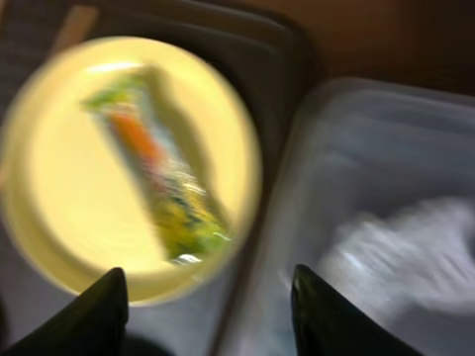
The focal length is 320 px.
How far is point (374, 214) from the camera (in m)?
0.21
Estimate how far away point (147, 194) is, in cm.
23.6
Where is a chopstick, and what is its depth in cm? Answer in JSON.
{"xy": [81, 18], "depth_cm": 25.0}
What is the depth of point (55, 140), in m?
0.25
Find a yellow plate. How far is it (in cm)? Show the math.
Position in the image: (74, 216)
Opposite edges: (129, 38), (129, 295)
Size in pixels = 295 − 38 = 257 px
Real size ≈ 18.1 cm
Distance = focal length × real size ÷ size in pixels = 320 × 18.1 ÷ 257 = 22.5 cm
